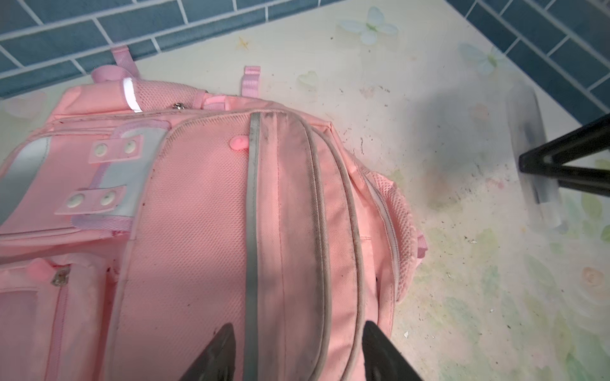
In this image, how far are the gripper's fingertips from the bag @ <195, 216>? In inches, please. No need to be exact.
5 inches.

